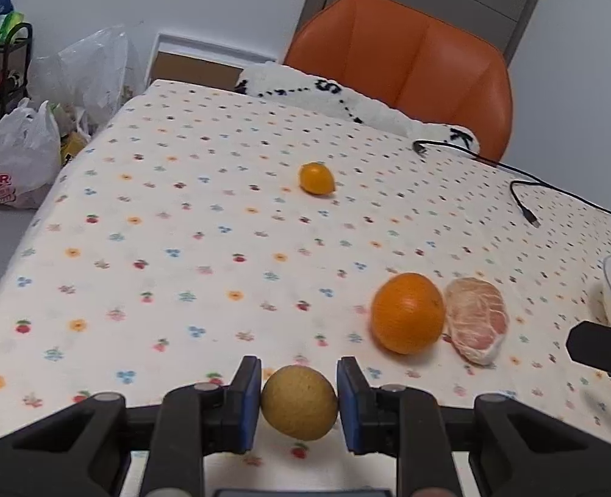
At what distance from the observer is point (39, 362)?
159mm

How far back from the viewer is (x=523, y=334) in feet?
0.939

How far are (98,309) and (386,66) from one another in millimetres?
851

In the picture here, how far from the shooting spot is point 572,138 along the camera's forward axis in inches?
51.29

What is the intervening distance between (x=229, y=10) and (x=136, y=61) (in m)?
0.384

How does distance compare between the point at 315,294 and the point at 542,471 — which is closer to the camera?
the point at 542,471

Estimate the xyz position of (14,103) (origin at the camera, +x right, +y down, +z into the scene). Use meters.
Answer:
(-1.070, -0.541, 1.363)

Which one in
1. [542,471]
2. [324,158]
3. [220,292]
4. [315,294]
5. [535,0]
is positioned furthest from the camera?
[535,0]

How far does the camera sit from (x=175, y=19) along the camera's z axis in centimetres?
146.9

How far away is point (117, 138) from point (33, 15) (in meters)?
1.575

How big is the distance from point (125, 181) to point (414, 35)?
0.800m

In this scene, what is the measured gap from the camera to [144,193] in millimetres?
279

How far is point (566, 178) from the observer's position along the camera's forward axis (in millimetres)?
1312

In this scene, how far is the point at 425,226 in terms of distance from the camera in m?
0.365

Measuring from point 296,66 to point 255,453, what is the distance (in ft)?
2.642

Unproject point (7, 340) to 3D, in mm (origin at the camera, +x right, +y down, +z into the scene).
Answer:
(-127, 38, 160)

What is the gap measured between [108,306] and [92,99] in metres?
1.393

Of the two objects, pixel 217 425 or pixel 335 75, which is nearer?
pixel 217 425

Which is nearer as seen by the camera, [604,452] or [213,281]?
[604,452]

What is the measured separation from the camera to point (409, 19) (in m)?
0.873

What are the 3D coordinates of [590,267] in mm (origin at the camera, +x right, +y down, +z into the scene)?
(315, 19, 430)

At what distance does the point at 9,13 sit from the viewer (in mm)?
1239

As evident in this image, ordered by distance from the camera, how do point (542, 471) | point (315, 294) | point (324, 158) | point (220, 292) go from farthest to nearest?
point (324, 158)
point (315, 294)
point (220, 292)
point (542, 471)
